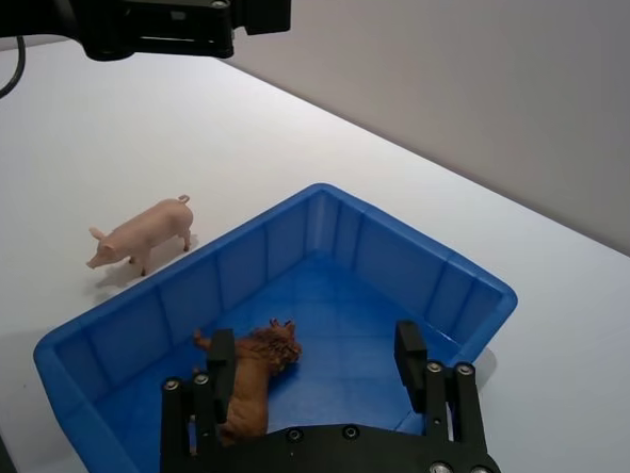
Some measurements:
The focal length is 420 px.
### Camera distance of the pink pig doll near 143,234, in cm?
33.6 centimetres

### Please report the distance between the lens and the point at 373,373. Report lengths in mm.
303 millimetres

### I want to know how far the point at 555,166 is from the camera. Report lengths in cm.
44.1 centimetres

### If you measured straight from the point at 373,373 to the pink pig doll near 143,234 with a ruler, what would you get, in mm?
210 millimetres

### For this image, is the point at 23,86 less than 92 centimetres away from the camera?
yep

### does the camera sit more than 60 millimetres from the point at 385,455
yep

